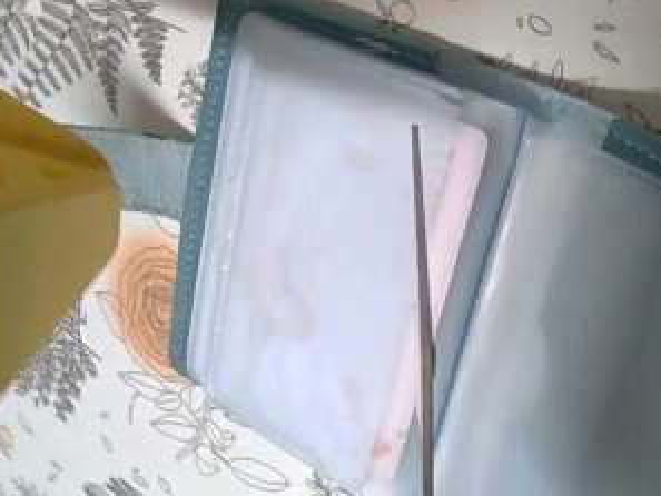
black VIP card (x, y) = black VIP card not visible
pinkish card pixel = x=343, y=270
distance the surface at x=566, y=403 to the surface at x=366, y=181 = 6 centimetres
